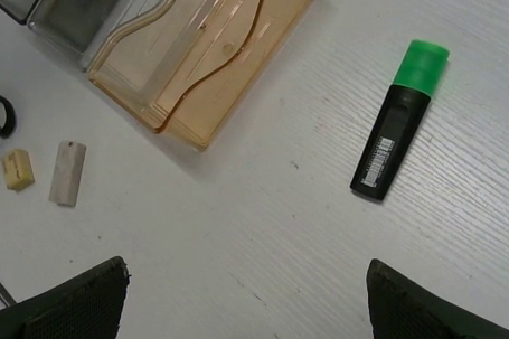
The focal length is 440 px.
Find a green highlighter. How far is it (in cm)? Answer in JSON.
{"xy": [424, 63], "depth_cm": 27.5}
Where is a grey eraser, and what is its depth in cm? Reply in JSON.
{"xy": [71, 152], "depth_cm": 37.4}
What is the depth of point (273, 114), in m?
0.324
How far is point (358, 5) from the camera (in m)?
0.311
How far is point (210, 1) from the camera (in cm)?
35.5
